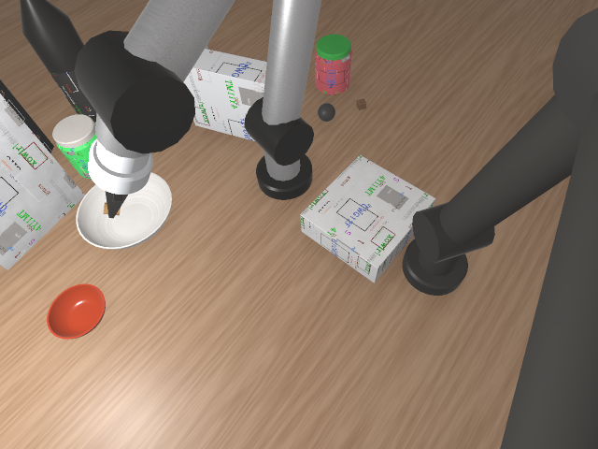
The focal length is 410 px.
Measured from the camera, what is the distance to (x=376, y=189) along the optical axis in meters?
0.748

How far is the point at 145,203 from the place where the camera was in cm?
82.9

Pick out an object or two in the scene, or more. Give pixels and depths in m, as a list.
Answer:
- jar (333, 64): 0.895 m
- box (364, 216): 0.718 m
- bowl (76, 311): 0.712 m
- ball (326, 112): 0.897 m

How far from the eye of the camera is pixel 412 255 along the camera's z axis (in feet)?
2.296

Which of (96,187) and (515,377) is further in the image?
(96,187)

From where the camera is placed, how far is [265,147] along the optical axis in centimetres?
70.6

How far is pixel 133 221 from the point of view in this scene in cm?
80.7

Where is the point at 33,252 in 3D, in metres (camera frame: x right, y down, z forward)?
(-0.509, 0.053, 0.787)

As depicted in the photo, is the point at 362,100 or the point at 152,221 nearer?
the point at 152,221

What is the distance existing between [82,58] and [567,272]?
0.445 meters

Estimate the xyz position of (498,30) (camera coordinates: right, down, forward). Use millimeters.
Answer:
(520, -505, 1070)

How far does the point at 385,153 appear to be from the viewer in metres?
0.869

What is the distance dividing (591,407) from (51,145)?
1.041m

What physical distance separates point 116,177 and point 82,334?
31.8cm

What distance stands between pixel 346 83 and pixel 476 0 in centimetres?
52.5

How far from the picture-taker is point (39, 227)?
0.789 meters

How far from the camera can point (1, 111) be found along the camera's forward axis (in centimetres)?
64.2

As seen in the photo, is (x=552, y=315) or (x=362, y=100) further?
(x=362, y=100)
